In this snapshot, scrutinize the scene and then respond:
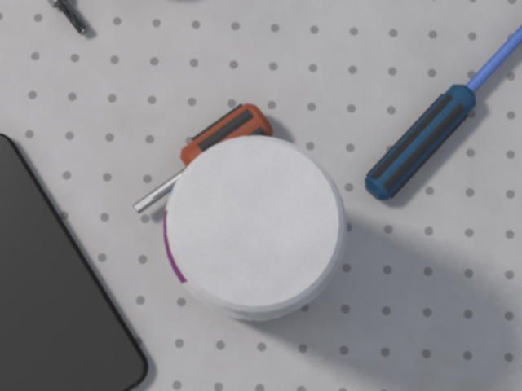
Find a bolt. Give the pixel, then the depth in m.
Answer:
(70, 15), 0.499 m

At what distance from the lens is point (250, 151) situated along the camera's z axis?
1.175ft

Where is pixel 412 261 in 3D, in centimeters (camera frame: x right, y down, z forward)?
(7.6, 3.3, 49.1)

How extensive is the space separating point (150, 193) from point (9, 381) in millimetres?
113

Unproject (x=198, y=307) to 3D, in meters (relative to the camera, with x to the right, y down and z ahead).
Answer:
(-0.031, 0.056, 0.488)

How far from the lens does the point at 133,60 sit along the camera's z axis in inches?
19.84

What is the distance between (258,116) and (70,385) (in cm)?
15.9

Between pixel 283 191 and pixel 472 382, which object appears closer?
pixel 283 191

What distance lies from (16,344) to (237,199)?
178mm

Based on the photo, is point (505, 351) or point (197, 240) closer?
point (197, 240)

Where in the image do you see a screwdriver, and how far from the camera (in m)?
(431, 129), 0.483 m

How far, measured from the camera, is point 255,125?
0.476 m

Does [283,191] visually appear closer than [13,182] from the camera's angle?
Yes

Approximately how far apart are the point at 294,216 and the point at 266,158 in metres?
0.023

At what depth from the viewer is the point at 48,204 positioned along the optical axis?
1.596ft

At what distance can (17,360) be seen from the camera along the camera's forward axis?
47.6 cm

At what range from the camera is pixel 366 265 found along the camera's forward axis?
0.491 m

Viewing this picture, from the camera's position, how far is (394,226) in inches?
19.43

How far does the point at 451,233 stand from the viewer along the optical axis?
0.493 meters
